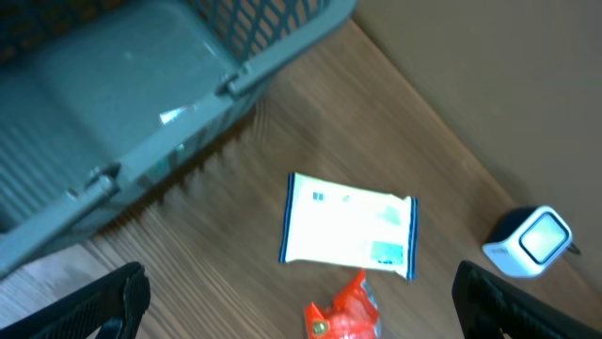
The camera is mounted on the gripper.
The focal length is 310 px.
> width of the packet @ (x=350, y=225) less than 20 cm?
Yes.
> If the robot picked up the packet, which horizontal direction would it need to carry it to reach the basket @ (x=134, y=75)?
left
> Is the red pack to the right of the basket @ (x=134, y=75) or to the left of it, in the image?
right
> With respect to the picture, does the packet head down or up to reach the basket @ (x=134, y=75)?
up
> To get to the red pack, what vertical direction in the photo does the packet need to move in?
down
